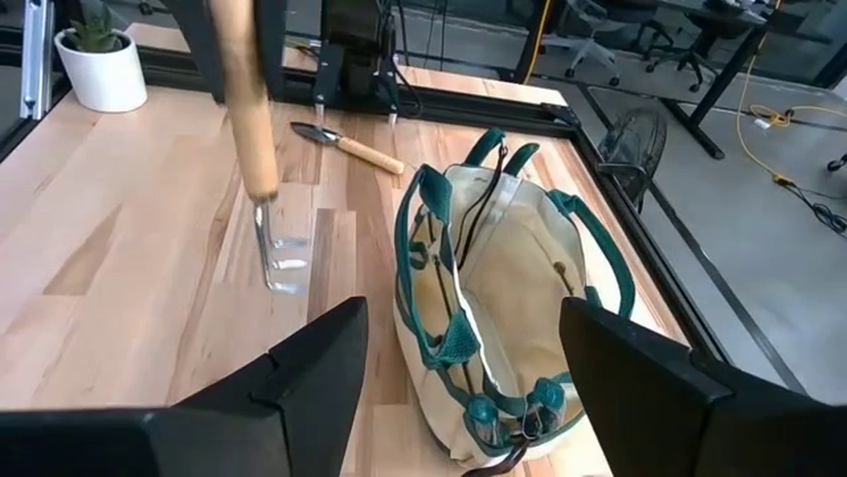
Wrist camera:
Which direction, right or left, would a camera pan that heads away from the wooden-handled hand rake at (248, 113)? -> right
If the gripper slid straight sideways into the wooden-handled hand rake at (248, 113), which side of the wooden-handled hand rake at (248, 113), as the camera sees it, would not take the hit, left or right? -> left
